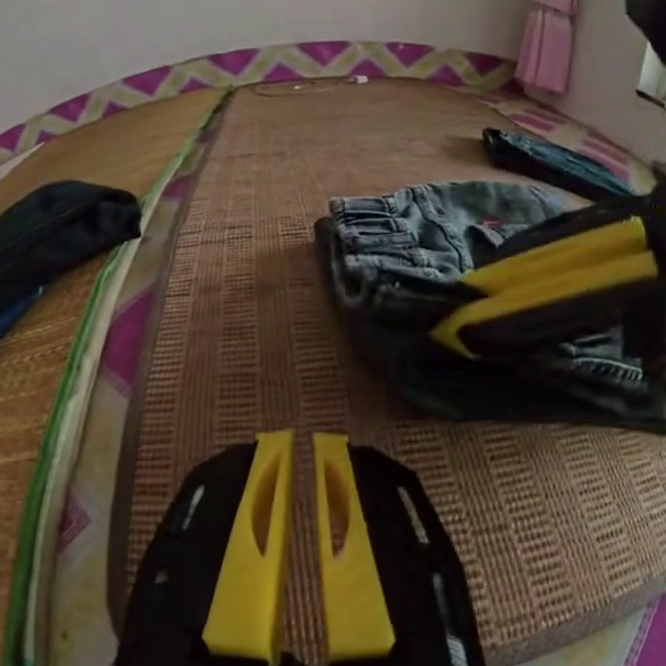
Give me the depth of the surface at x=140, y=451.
262 mm
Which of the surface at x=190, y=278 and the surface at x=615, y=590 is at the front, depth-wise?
The surface at x=615, y=590
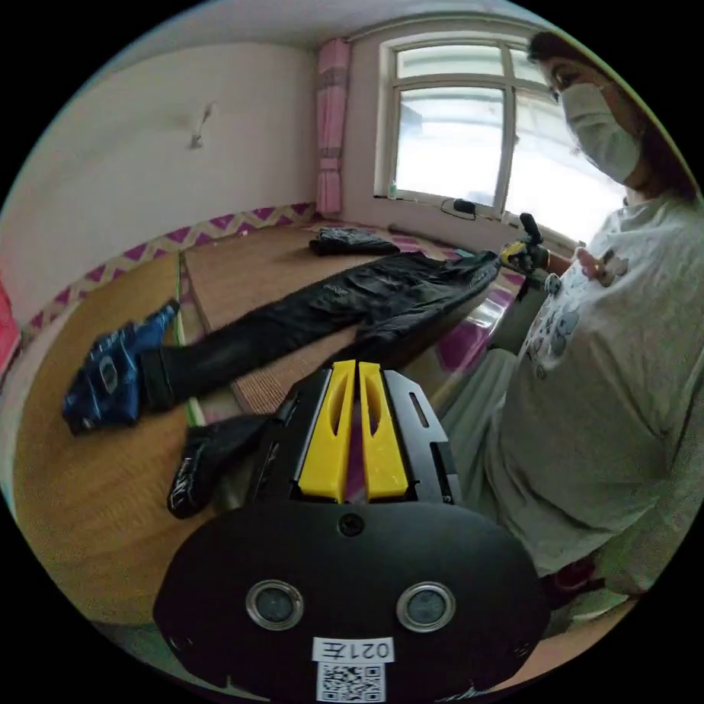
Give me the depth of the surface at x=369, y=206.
2052 mm
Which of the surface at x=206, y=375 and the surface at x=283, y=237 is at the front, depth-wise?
The surface at x=206, y=375
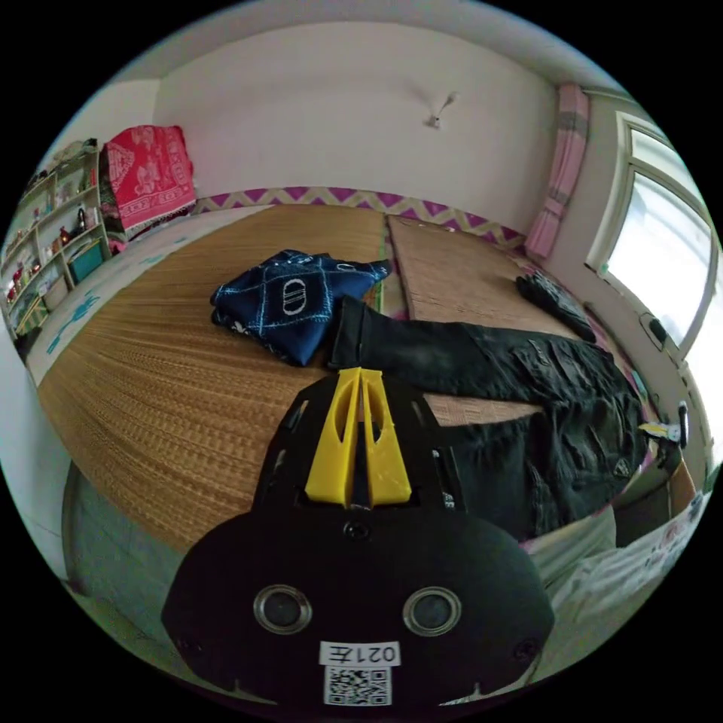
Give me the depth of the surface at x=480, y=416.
386 mm
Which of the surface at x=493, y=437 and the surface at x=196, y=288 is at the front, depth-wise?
The surface at x=493, y=437
